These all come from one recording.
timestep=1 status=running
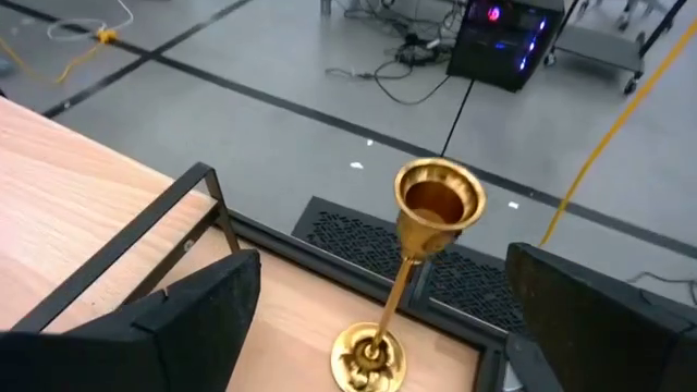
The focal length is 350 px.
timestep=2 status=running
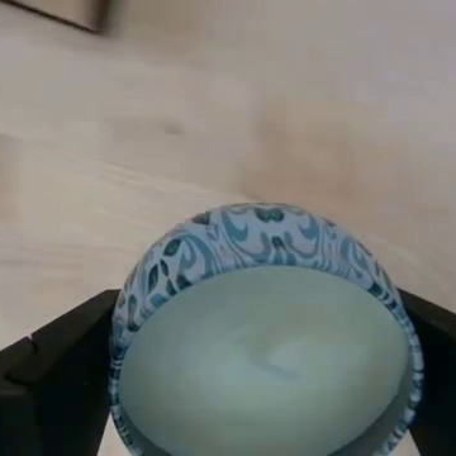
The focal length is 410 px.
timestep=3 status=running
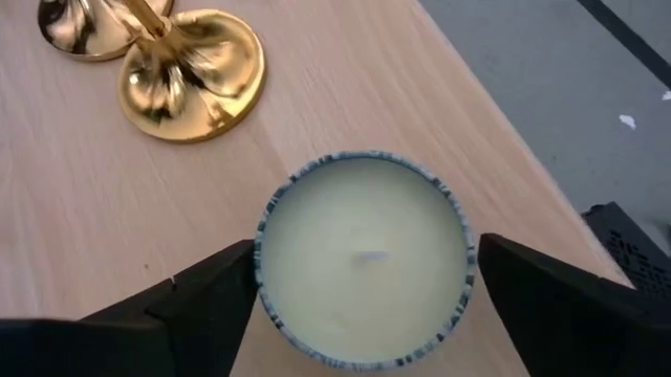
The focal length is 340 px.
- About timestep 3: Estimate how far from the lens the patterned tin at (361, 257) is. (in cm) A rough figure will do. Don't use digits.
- Nine centimetres.
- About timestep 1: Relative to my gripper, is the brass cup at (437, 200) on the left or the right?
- Right.
